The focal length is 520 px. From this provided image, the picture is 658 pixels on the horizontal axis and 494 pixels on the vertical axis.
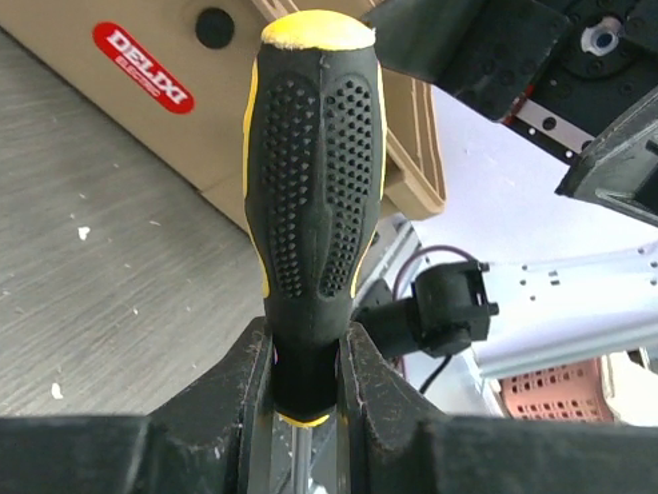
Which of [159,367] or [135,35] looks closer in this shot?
[135,35]

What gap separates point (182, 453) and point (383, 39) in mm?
193

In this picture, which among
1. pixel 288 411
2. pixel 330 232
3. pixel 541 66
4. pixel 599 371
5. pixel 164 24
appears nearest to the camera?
pixel 288 411

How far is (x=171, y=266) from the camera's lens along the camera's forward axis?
39.5cm

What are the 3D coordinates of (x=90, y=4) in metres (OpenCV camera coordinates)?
(-0.143, -0.145, 0.311)

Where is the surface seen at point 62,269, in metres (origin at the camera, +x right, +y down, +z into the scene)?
(-0.166, 0.014, 0.316)

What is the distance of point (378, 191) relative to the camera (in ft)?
0.348

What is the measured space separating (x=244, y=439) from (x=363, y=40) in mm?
74

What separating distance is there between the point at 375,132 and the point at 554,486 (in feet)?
0.251

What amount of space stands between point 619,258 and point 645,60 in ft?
1.139

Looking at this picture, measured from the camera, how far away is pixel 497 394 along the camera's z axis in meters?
0.950

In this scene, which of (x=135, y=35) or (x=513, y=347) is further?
(x=513, y=347)

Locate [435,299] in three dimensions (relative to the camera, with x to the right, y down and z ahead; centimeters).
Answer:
(10.7, 5.3, 52.8)

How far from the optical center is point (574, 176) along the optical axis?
15.2 centimetres

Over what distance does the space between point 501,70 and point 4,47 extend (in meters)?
0.311

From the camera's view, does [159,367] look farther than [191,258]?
No

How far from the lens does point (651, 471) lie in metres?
0.034

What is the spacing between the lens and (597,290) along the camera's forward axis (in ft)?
1.666

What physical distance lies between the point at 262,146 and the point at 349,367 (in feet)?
0.151

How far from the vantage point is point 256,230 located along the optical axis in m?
0.109

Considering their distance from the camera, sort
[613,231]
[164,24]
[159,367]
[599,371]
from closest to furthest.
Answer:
[164,24] → [159,367] → [613,231] → [599,371]

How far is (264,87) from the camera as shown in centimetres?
9.4

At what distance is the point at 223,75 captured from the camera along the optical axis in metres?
0.343
